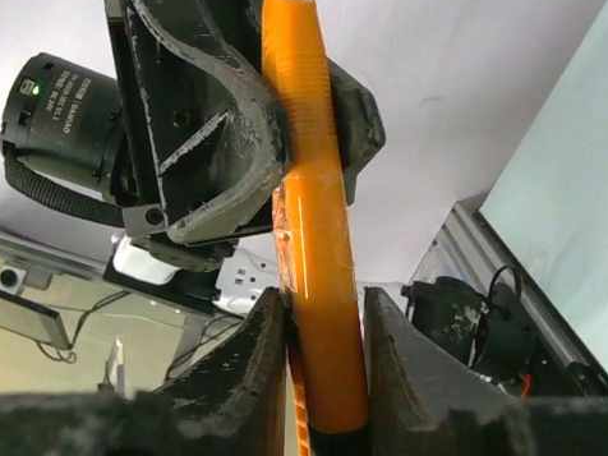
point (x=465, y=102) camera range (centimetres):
77
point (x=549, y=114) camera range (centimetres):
68
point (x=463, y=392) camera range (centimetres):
8
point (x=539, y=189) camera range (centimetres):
65
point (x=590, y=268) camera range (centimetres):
52
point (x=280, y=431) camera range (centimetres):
11
